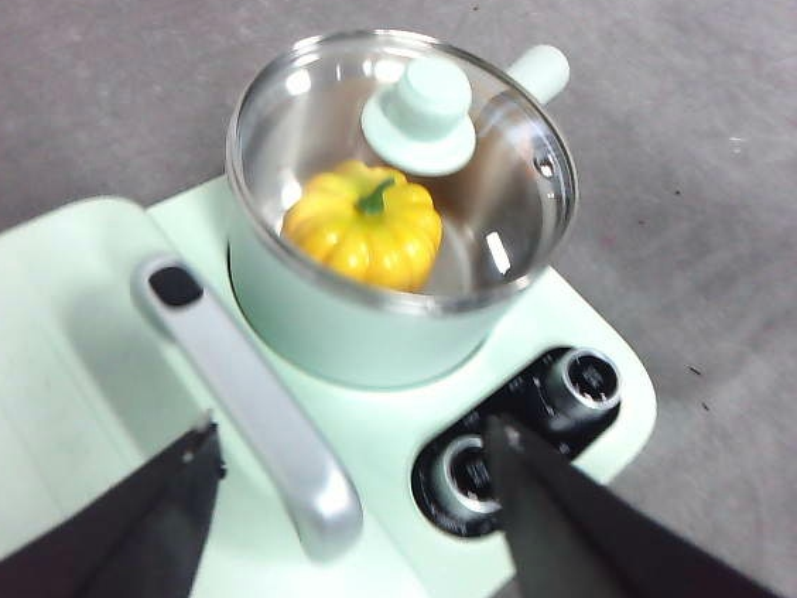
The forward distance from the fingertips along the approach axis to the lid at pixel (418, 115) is 15.3 cm.
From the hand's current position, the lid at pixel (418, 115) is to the right.
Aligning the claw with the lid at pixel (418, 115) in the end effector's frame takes 2.4 cm right and 4.5 cm up.
